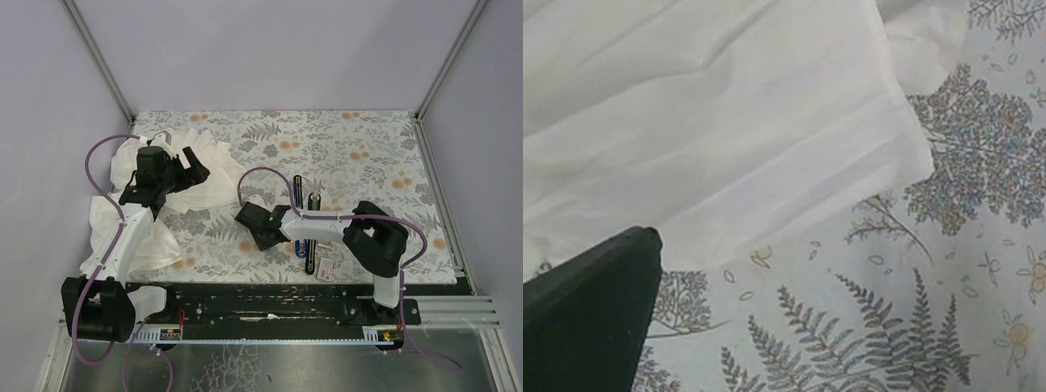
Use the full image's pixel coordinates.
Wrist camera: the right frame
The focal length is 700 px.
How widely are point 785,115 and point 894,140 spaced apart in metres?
0.06

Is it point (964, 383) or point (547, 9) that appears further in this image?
point (964, 383)

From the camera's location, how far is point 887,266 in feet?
1.14

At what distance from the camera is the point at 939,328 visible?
35.9cm

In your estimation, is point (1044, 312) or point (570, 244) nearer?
point (570, 244)

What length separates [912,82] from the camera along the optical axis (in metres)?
0.32

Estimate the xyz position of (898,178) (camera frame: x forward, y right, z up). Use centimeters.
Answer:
(32.5, 5.4, 0.9)

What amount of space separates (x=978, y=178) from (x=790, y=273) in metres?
0.12

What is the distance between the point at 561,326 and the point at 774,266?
0.22 m

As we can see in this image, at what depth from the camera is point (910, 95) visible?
332mm

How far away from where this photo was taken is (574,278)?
4.60 inches

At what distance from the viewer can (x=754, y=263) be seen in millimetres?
325

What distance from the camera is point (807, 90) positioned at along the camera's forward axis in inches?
11.74

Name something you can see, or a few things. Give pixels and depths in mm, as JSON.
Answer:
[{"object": "white cloth", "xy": [814, 143], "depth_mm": 308}]

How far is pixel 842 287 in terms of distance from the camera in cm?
34.0

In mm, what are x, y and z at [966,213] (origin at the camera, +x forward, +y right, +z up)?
(363, 97, -9)

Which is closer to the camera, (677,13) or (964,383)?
(677,13)

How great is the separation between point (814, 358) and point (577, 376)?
0.23 metres
